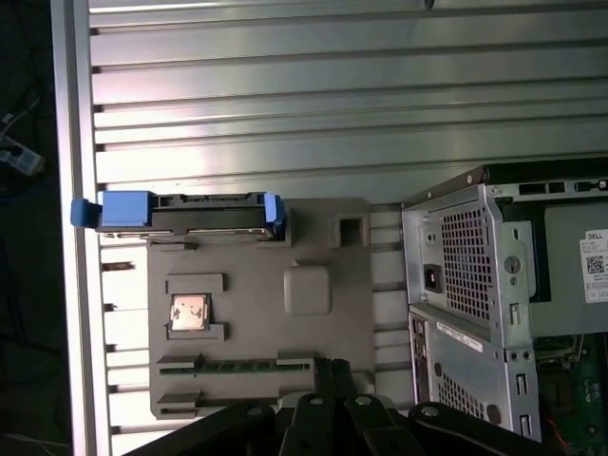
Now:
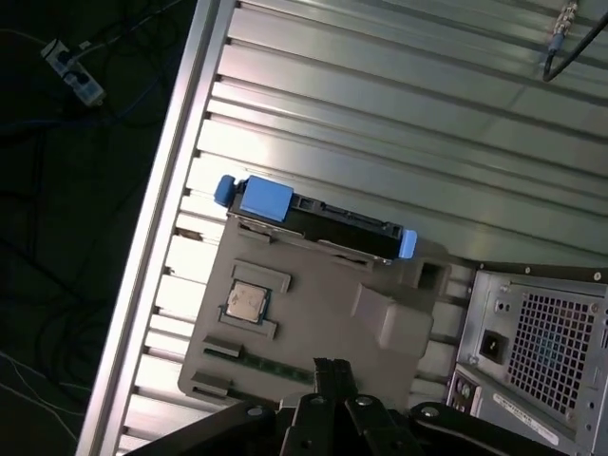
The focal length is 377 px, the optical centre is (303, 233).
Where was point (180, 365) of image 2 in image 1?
[147, 392]
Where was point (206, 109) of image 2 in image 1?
[95, 142]
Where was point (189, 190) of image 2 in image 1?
hidden
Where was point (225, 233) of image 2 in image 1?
[149, 254]
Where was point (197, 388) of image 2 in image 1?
[166, 409]
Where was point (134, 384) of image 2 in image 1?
[111, 424]
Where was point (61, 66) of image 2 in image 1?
out of view
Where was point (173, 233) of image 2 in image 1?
[102, 270]
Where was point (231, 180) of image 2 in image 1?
[83, 203]
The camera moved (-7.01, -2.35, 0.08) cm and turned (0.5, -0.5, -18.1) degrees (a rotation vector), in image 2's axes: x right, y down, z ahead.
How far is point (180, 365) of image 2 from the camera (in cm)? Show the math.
Match in image 1: (147, 392)
Lens distortion: small
With the camera's turn undone = (147, 392) rotated by (-0.5, 0.5, 18.1) degrees = (108, 339)
Shift in x = 108 - 180 = -72 px
Pixels from centre = 108 - 303 = -195 px
Depth = (focal length * move right - pixels from centre * move ahead) / shift = (377 * (-7.01) - (-195) * 0.08) / (-72) = (-2642.77 - (-15.6)) / (-72) = -2627.17 / (-72) = 36.5 cm
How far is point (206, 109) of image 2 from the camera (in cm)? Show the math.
Match in image 1: (95, 142)
Lens distortion: small
With the camera's turn undone = (95, 142) rotated by (-0.5, 0.5, 18.1) degrees = (137, 87)
Shift in x = 137 - 206 = -69 px
Pixels from centre = 137 - 303 = -166 px
Depth = (focal length * move right - pixels from centre * move ahead) / shift = (377 * (-7.01) - (-166) * 0.08) / (-69) = (-2642.77 - (-13.28)) / (-69) = -2629.49 / (-69) = 38.1 cm
